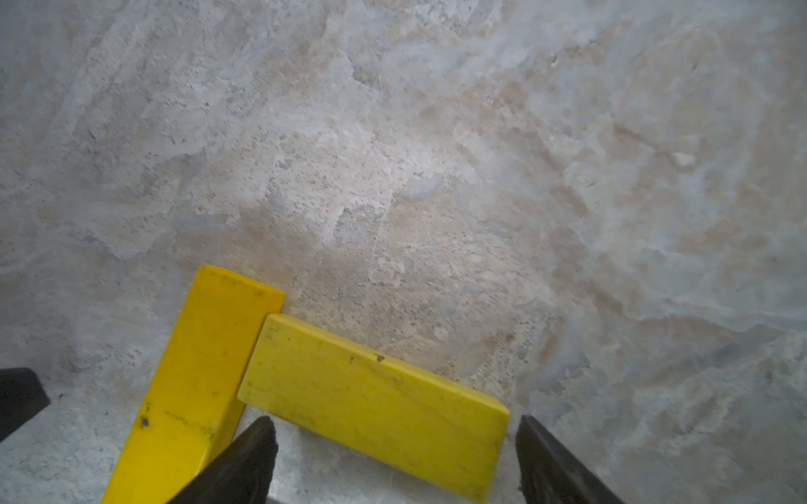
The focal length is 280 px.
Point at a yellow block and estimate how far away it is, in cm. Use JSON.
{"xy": [407, 417], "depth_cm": 9.6}
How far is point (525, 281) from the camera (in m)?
0.114
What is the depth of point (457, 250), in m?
0.117
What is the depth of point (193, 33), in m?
0.137
